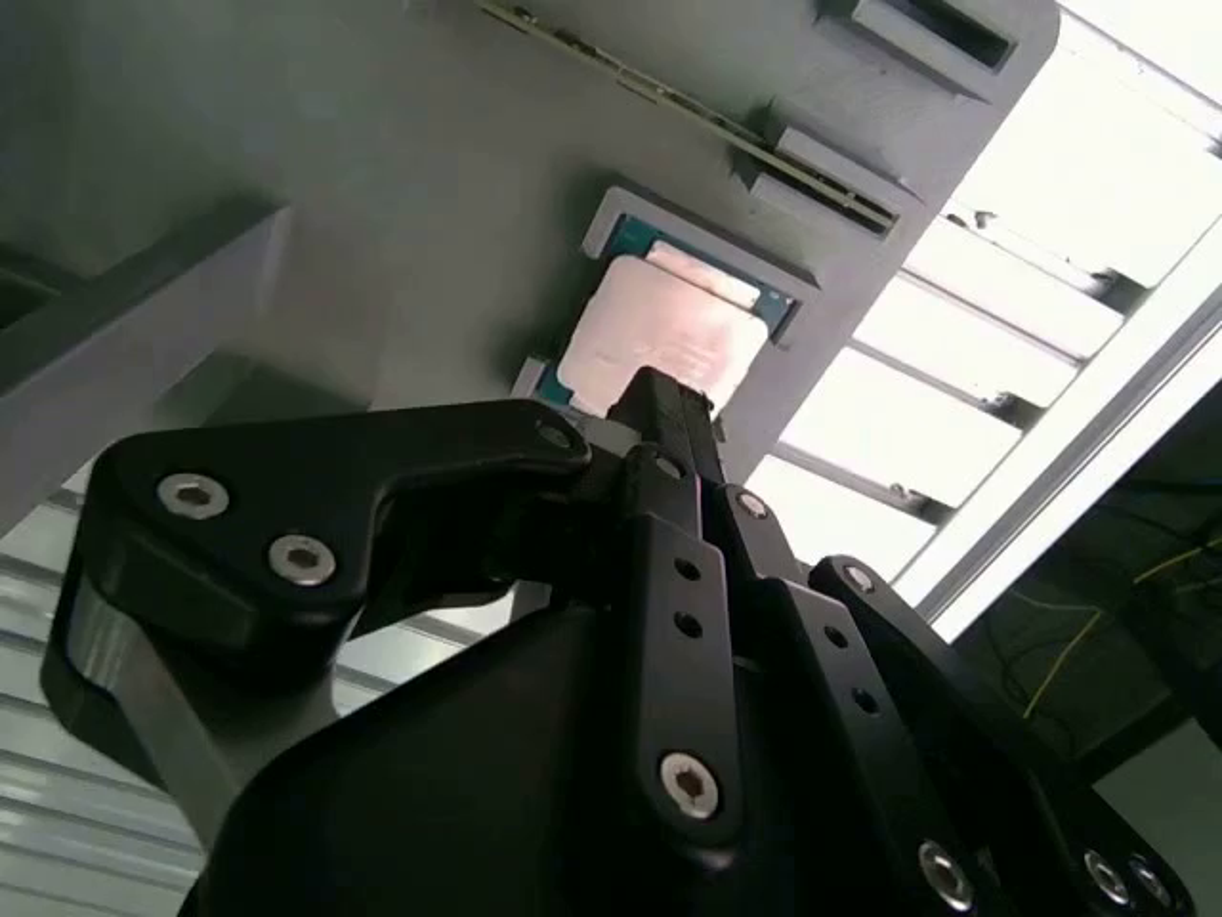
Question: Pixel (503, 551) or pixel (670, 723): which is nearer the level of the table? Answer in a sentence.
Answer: Pixel (503, 551) is lower.

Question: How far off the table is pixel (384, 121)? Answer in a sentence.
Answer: It's 0.0 centimeters up.

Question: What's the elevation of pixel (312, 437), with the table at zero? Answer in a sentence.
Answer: Its height is 11.4 centimeters.

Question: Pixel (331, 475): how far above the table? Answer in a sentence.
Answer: Its height is 12.0 centimeters.

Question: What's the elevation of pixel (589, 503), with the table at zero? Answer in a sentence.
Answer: It's 10.0 centimeters up.

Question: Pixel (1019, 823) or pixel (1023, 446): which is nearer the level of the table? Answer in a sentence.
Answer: Pixel (1023, 446) is lower.

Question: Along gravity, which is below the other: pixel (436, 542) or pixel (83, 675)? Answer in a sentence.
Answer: It's pixel (436, 542).

